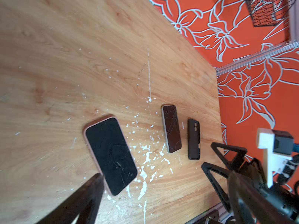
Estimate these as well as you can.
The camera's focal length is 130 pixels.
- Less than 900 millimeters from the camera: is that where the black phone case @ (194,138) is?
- Yes
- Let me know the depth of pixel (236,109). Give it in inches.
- ~28.7 inches
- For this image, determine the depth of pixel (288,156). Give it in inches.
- ~7.7 inches
